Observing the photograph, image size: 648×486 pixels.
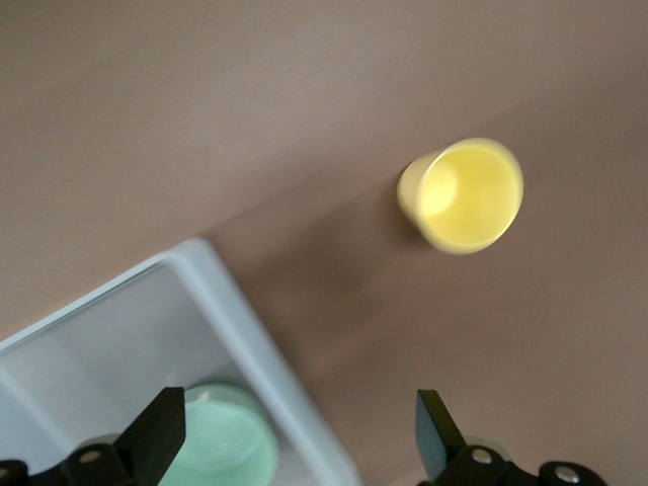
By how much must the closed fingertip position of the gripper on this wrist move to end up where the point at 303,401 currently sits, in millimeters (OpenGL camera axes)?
(-13, -87, -216)

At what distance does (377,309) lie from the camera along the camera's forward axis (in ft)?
1.224

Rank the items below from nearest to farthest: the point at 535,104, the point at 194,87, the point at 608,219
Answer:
1. the point at 194,87
2. the point at 535,104
3. the point at 608,219

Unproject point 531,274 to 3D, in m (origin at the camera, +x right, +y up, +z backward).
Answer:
(0.200, -0.027, -0.382)

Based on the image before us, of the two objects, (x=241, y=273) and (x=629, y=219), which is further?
(x=629, y=219)

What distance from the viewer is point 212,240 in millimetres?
338

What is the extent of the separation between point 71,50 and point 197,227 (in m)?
0.159

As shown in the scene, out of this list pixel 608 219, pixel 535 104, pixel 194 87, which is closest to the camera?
pixel 194 87

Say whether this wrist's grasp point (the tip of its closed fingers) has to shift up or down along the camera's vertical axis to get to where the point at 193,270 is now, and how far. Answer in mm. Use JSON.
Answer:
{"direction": "up", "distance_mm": 42}

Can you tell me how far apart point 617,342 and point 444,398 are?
195mm

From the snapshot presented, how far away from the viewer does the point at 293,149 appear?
326 millimetres

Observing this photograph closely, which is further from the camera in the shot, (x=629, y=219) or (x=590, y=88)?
(x=629, y=219)

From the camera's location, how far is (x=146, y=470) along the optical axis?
4.65 inches

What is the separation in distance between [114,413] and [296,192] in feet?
0.884

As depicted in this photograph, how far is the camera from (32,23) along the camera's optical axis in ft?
0.929

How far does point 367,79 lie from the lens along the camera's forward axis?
1.045 feet

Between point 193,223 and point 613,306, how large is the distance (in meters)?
0.423

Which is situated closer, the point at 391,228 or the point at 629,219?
the point at 391,228

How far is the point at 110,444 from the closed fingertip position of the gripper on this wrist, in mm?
74

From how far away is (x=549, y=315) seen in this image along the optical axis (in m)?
0.397

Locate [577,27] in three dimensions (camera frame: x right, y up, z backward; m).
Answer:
(0.210, 0.184, -0.327)

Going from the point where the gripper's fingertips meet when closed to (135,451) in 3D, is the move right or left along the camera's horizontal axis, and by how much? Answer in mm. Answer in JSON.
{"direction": "left", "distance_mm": 46}

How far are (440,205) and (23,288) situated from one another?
1.202ft

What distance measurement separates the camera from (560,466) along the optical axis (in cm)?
9.8

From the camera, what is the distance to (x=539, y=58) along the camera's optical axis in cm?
33.0

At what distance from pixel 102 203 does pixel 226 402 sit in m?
0.202

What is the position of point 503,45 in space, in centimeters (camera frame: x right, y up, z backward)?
(14.7, 16.8, -32.4)
